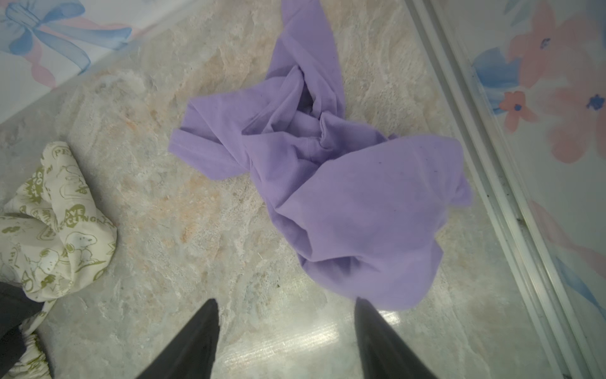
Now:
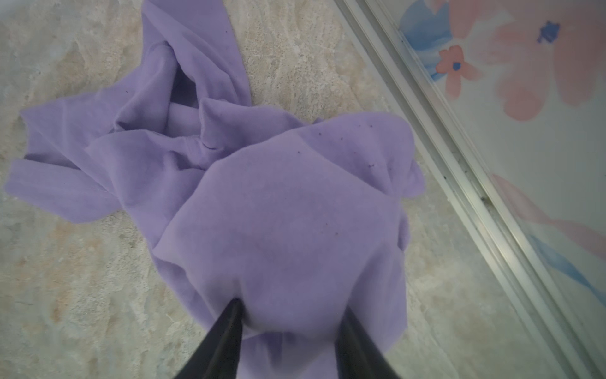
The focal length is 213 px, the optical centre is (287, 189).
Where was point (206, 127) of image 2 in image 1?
[326, 134]
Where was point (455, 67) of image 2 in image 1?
[516, 108]
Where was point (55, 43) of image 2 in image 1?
[204, 47]
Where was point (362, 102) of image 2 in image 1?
[430, 126]
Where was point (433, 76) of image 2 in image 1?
[495, 110]
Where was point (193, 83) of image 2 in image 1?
[312, 99]
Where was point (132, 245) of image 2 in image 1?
[240, 201]
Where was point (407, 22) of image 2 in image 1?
[481, 62]
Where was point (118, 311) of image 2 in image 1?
[226, 244]
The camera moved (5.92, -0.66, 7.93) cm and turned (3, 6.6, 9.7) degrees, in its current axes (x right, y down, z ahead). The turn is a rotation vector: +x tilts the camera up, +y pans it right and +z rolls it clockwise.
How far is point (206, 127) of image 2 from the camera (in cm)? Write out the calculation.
In image 1: (326, 134)
Lens distortion: small
Corrected for the turn = (326, 134) rotated by (-3, -6.6, -9.7) degrees = (292, 143)
Parallax in x = 292 - 206 = 86 px
Pixels from centre = 292 - 287 = 5 px
Depth = (focal length * move right - pixels from centre * move ahead) / parallax = (213 * 5.92 - 5 * 7.93) / 86 = (1260.96 - 39.65) / 86 = 1221.31 / 86 = 14.2 cm
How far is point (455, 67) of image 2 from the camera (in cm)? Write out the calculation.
In image 1: (516, 108)
Lens distortion: small, but non-square pixels can throw off triangulation
Depth ~ 20.7 cm
